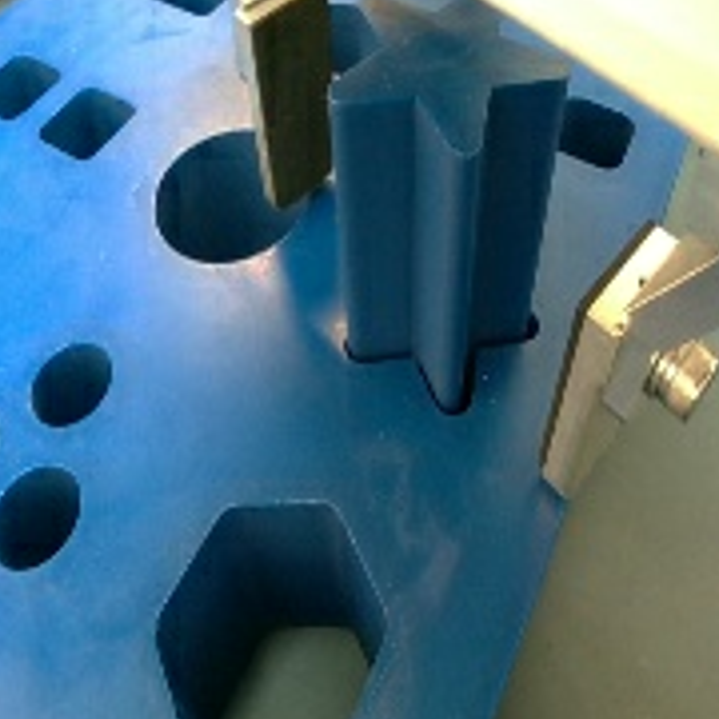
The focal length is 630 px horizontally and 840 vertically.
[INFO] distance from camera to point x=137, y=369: 14.9 cm.
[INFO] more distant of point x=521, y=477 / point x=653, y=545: Point x=653, y=545.
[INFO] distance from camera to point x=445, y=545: 12.2 cm.
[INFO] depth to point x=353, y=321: 14.4 cm.
